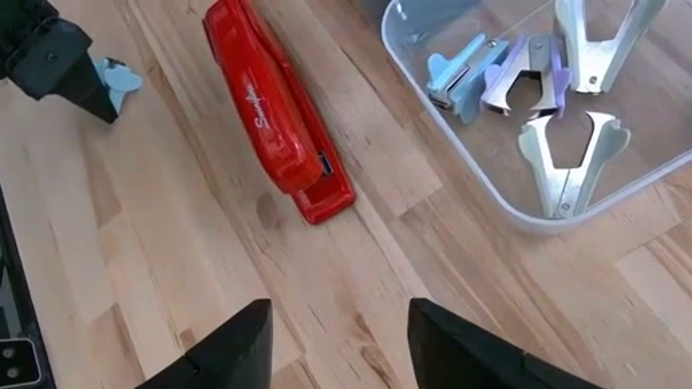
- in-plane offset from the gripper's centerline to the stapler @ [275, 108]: left by 2.9cm, up by 3.9cm
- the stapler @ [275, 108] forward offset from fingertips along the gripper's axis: 17.5cm
